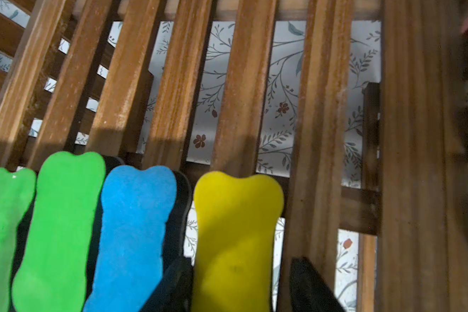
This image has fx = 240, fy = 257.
gripper advance to level with the blue eraser at pixel (138, 192) (centimeters) = 2.5
jaw alignment to the blue eraser at pixel (138, 192) (centimeters) = left: 5.0, up: 1.5
